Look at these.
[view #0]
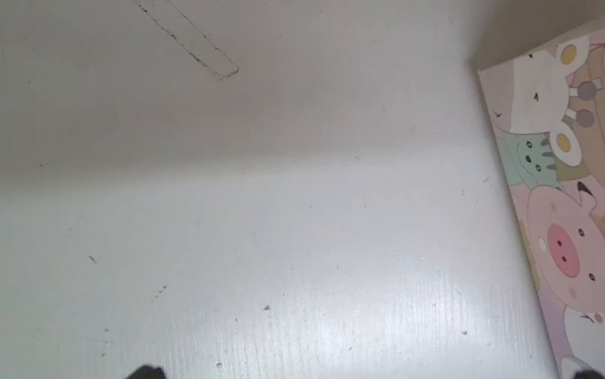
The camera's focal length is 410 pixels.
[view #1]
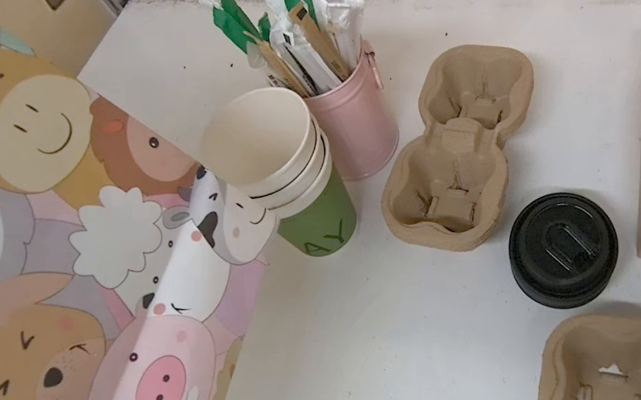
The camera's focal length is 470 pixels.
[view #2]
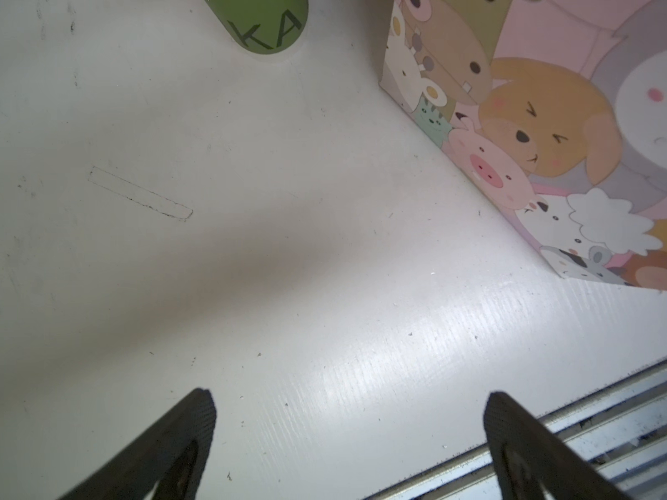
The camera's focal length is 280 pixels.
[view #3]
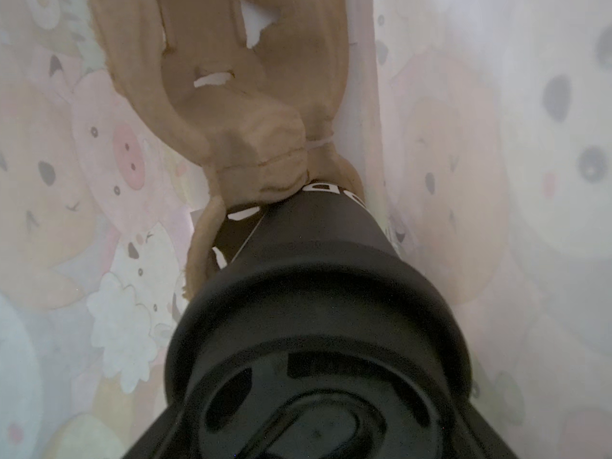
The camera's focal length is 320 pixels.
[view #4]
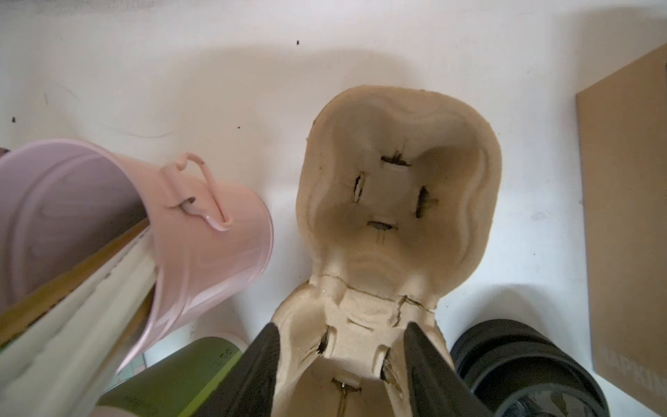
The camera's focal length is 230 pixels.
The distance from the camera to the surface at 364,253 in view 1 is 46 cm.
